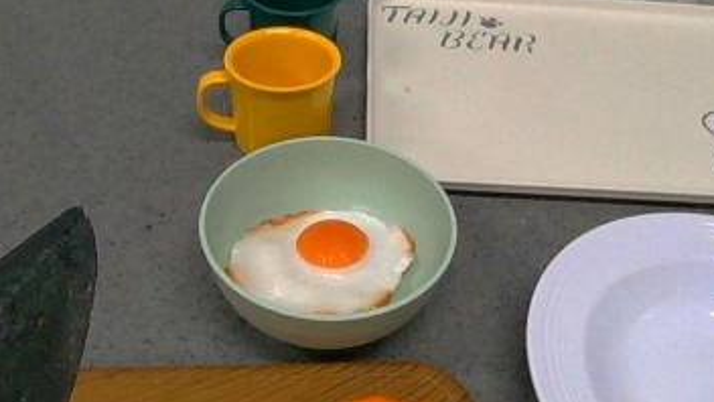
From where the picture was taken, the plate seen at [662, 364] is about 41.9 cm away.
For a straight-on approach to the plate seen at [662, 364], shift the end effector 15.2 cm right and 26.6 cm down.
